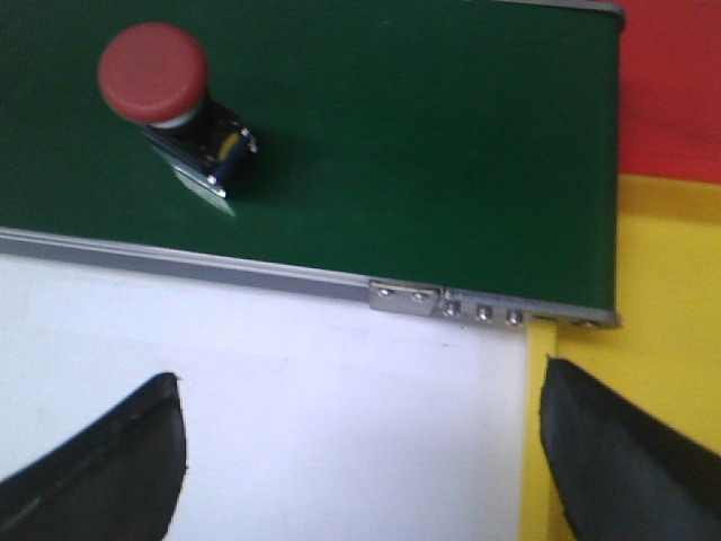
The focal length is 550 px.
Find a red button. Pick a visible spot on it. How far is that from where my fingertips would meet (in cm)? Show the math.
Where the fingertips would meet: at (371, 409), depth ≈ 11.7 cm
Red button: at (153, 67), depth ≈ 19.5 cm
Forward = object depth - fingertip depth = 19.5 - 11.7 = 7.8 cm
Right of the fingertips ≈ -7.4 cm
Down from the fingertips ≈ -9.8 cm
Total distance = √(forward² + right² + down²) = √(7.8² + (-7.4)² + (-9.8)²) = 14.5 cm
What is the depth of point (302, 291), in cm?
32.2
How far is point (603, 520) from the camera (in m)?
0.091
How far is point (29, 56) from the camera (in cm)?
28.3
